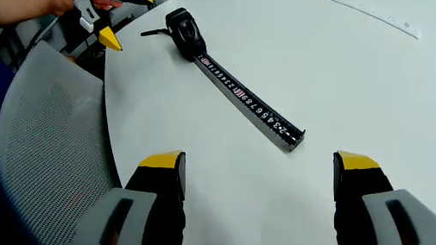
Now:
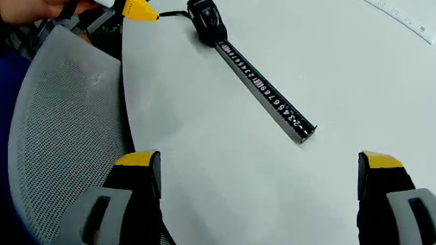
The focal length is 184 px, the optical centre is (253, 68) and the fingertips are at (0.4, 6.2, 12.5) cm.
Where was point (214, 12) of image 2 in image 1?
[192, 25]
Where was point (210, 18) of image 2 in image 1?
[187, 30]
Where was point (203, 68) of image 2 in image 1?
[183, 82]
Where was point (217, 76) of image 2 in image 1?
[197, 89]
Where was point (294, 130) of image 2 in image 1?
[280, 138]
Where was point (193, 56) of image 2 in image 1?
[174, 71]
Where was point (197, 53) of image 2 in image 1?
[177, 69]
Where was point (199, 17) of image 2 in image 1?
[178, 31]
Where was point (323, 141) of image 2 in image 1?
[312, 147]
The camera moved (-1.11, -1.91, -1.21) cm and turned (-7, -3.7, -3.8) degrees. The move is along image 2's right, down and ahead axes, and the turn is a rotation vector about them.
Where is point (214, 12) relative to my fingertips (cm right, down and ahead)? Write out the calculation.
In image 1: (192, 25)
Lens distortion: small
With the camera's turn undone = (192, 25) rotated by (7, 3.7, 3.8) degrees = (207, -2)
Shift in y = -2 - 12 = -14 px
Pixels from centre = -2 - 68 = -70 px
Depth = (focal length * move down - pixels from centre * move ahead) / shift = (184 * (-1.91) - (-70) * (-1.21)) / (-14) = (-351.44 - 84.7) / (-14) = -436.14 / (-14) = 31.2 cm
Right of the camera ~ -6.9 cm
Down from the camera ~ -9.9 cm
Offset = (right, down, depth) - fingertips = (-6.9, -9.9, 31.2) - (0.4, 6.2, 12.5) = (-7.3, -16.1, 18.7) cm
Between the fingers? no
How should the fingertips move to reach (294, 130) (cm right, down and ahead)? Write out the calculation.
In image 1: (280, 138)
Lens distortion: small
With the camera's turn undone = (280, 138) rotated by (7, 3.7, 3.8) degrees = (287, 116)
Shift in y = 116 - 130 = -14 px
Pixels from centre = 116 - 68 = 48 px
Depth = (focal length * move down - pixels from centre * move ahead) / shift = (184 * (-1.91) - 48 * (-1.21)) / (-14) = (-351.44 - (-58.08)) / (-14) = -293.36 / (-14) = 21.0 cm
Right of the camera ~ 4.9 cm
Down from the camera ~ 7.5 cm
Offset = (right, down, depth) - fingertips = (4.9, 7.5, 21.0) - (0.4, 6.2, 12.5) = (4.5, 1.3, 8.5) cm
Between the fingers? no
